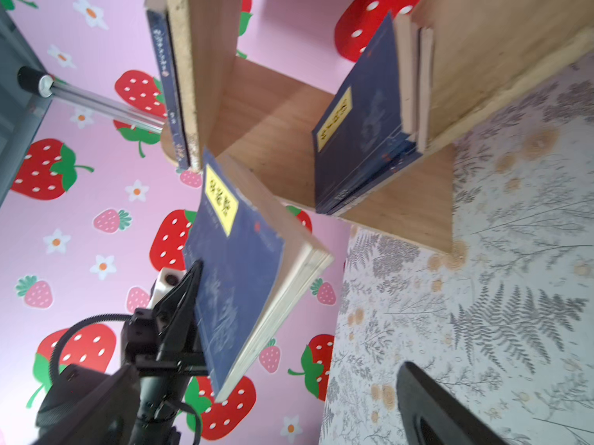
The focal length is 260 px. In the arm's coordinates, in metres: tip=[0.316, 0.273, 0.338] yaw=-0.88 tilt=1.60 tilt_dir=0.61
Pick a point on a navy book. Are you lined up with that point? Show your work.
Navy book: pixel (360, 137)
Where the gripper would land if lowered straight down: right of the image
Error right in the image ≈ 0.093 m, after correcting for the viewing angle (in raw pixels, the point is left of the landing spot)
Error up in the image ≈ 0.230 m
Image right, in the arm's axes = (cos(yaw), sin(yaw)) = (cos(-0.88), sin(-0.88)) = (0.637, -0.771)
Image up, in the arm's axes = (-sin(yaw), cos(yaw)) = (0.771, 0.637)
Move = error right * image right + error up * image up = 0.093 * (0.637, -0.771) + 0.230 * (0.771, 0.637) = (0.237, 0.075) m
New position = tip + move = (0.316, 0.273) + (0.237, 0.075) = (0.553, 0.348) m
Length of the move = sqrt(0.237^2 + 0.075^2) = 0.249 m
Lined up (within 0.02 m)? 0.249 >= 0.02, so no
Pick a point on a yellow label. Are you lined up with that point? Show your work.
Yellow label: pixel (342, 108)
Where the gripper would land if lowered straight down: right of the image
Error right in the image ≈ 0.118 m, after correcting for the viewing angle (in raw pixels, the point is left of the landing spot)
Error up in the image ≈ 0.293 m
Image right, in the arm's axes = (cos(yaw), sin(yaw)) = (cos(-0.88), sin(-0.88)) = (0.637, -0.771)
Image up, in the arm's axes = (-sin(yaw), cos(yaw)) = (0.771, 0.637)
Move = error right * image right + error up * image up = 0.118 * (0.637, -0.771) + 0.293 * (0.771, 0.637) = (0.301, 0.096) m
New position = tip + move = (0.316, 0.273) + (0.301, 0.096) = (0.617, 0.369) m
Length of the move = sqrt(0.301^2 + 0.096^2) = 0.316 m
Lined up (within 0.02 m)? 0.316 >= 0.02, so no
